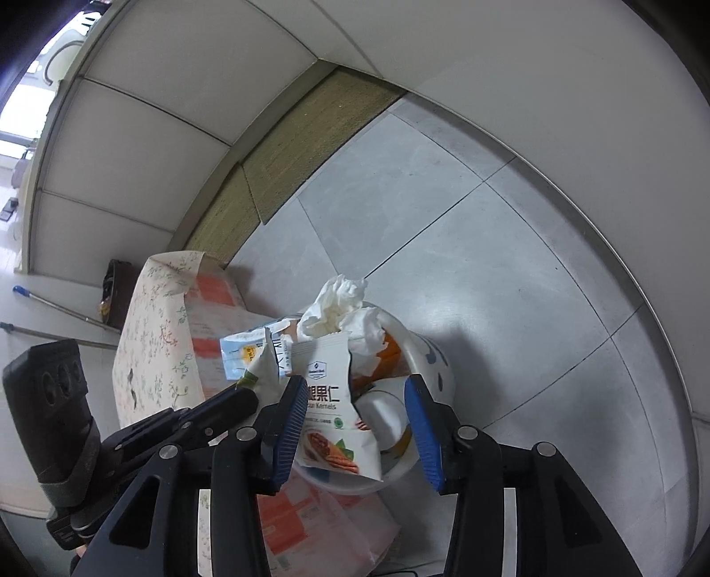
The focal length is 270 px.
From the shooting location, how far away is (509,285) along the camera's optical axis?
325 millimetres

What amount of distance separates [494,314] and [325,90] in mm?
794

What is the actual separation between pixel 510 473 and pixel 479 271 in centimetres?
33.1

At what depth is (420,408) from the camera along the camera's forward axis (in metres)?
0.098

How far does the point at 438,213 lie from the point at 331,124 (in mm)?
413

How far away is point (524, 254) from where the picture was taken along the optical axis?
0.317 meters

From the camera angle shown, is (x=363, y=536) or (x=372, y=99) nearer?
(x=363, y=536)

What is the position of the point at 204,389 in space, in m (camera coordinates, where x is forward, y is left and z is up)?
(0.274, 0.177, -0.090)

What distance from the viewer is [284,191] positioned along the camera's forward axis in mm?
616

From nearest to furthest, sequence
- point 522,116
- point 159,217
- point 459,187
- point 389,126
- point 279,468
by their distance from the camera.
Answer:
point 279,468
point 522,116
point 459,187
point 389,126
point 159,217

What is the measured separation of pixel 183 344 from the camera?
296 mm

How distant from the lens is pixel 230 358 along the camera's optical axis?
0.898 feet

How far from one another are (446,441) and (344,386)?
0.297ft

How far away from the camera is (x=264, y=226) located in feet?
2.091

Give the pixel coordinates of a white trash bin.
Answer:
(437,368)

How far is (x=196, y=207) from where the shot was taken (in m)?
0.816

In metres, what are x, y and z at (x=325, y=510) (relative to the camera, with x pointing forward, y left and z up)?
(0.266, 0.037, -0.239)

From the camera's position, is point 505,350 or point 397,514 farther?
point 397,514
